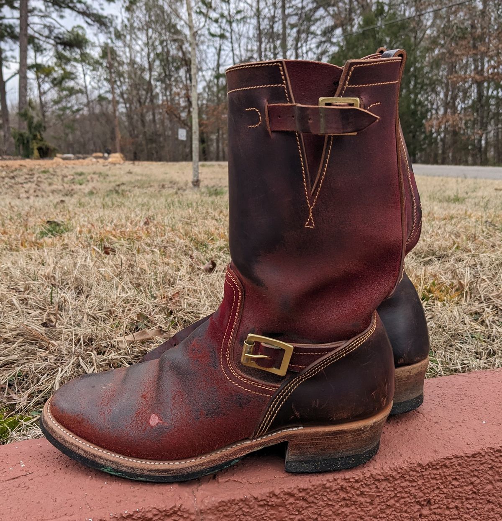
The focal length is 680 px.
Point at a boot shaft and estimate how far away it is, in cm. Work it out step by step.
Location: (316, 193)
Edges: (316, 62), (316, 341)
Apparent size = 341 − 62 = 279 px
True size ≈ 23.7 cm
Distance from the camera = focal length × true size ÷ apparent size = 680 × 23.7 ÷ 279 = 57.8 cm
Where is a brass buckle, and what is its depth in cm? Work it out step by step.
Location: (270, 343)
Edges: (243, 347), (290, 360)
Apparent size = √((290 − 243)² + (360 − 347)²) = 49 px
True size ≈ 4.3 cm
Distance from the camera = focal length × true size ÷ apparent size = 680 × 4.3 ÷ 49 = 59.7 cm
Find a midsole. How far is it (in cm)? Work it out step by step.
Location: (208, 457)
Edges: (55, 439), (377, 436)
Apparent size = √((377 − 55)² + (439 − 436)²) = 322 px
True size ≈ 28.9 cm
Distance from the camera = focal length × true size ÷ apparent size = 680 × 28.9 ÷ 322 = 61.0 cm
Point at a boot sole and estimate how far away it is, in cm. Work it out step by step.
Location: (297, 450)
Edges: (53, 444), (378, 444)
Apparent size = 378 − 53 = 325 px
True size ≈ 29.4 cm
Distance from the camera = focal length × true size ÷ apparent size = 680 × 29.4 ÷ 325 = 61.5 cm
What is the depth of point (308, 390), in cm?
60.4
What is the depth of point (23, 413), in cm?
77.7
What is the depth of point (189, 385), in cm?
61.3
